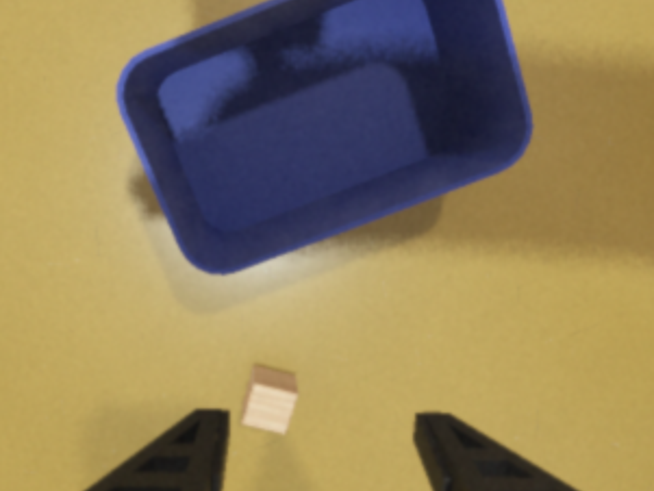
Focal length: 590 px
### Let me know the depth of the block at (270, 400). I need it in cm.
26.5 cm

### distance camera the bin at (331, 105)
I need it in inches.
10.2 in

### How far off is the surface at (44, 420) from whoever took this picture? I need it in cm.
27.6 cm

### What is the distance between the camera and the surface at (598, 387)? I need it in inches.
12.1 in

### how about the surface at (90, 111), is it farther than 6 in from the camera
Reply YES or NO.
YES

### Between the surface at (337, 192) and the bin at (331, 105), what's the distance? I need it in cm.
3.8 cm

